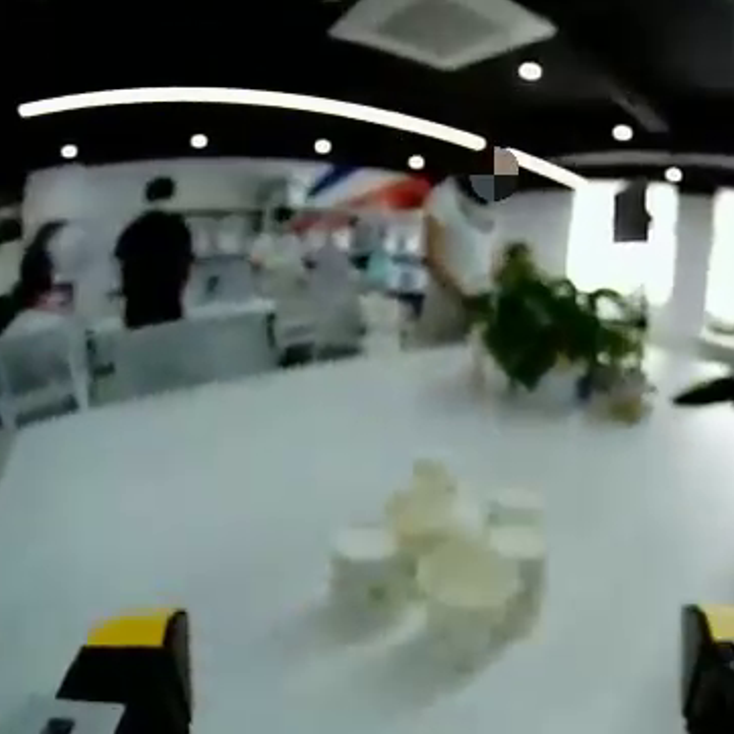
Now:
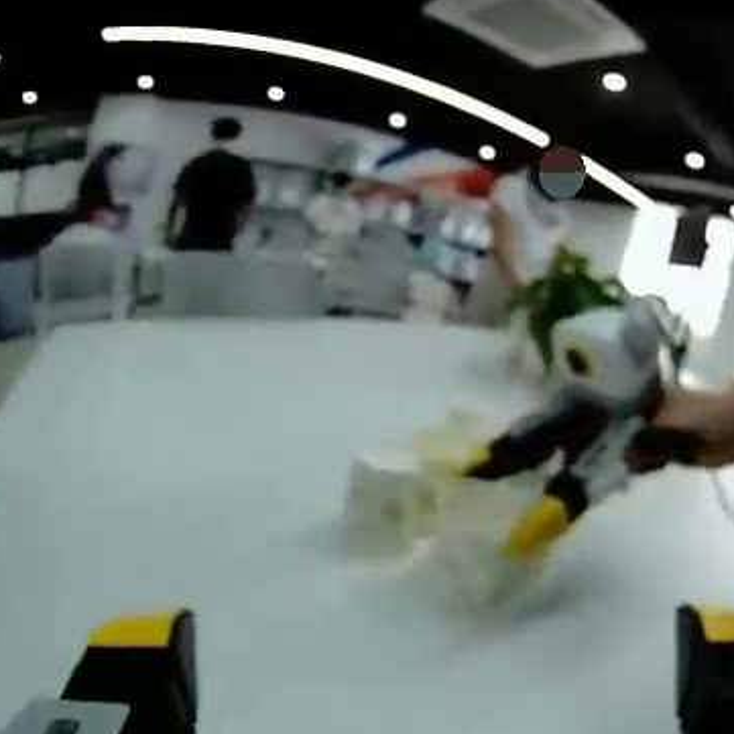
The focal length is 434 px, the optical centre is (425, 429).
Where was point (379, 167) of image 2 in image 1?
[312, 196]
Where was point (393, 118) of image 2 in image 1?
[318, 145]
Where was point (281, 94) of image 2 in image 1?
[204, 141]
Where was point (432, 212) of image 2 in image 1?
[372, 231]
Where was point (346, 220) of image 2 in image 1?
[289, 255]
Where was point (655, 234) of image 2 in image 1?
[596, 215]
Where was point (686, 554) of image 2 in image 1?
[679, 556]
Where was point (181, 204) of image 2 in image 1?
[124, 272]
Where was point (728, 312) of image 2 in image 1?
[681, 275]
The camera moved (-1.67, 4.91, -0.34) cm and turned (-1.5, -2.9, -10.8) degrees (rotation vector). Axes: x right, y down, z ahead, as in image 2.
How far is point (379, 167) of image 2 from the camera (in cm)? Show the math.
Same point in image 1: (312, 196)
Lens distortion: too large to triangulate
Depth ≈ 453.7 cm
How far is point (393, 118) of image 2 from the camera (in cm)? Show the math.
Same point in image 1: (318, 145)
Lens distortion: too large to triangulate
Depth ≈ 426.9 cm
